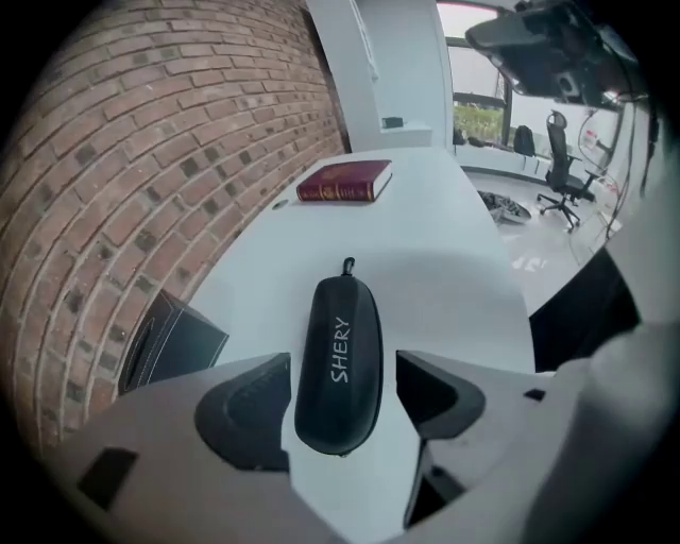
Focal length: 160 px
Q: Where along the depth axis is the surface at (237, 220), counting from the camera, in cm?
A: 42 cm
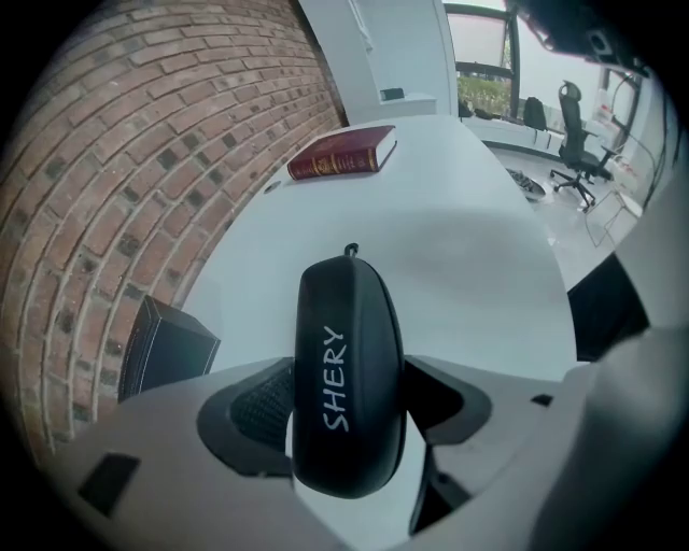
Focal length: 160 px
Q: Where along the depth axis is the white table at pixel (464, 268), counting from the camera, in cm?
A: 13 cm
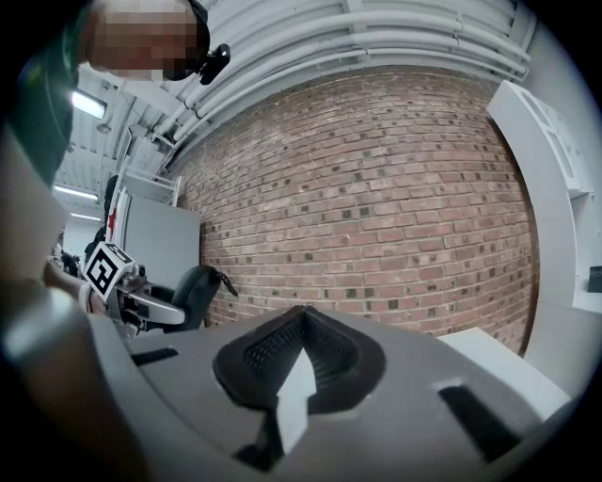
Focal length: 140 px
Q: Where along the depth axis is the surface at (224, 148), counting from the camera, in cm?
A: 104 cm
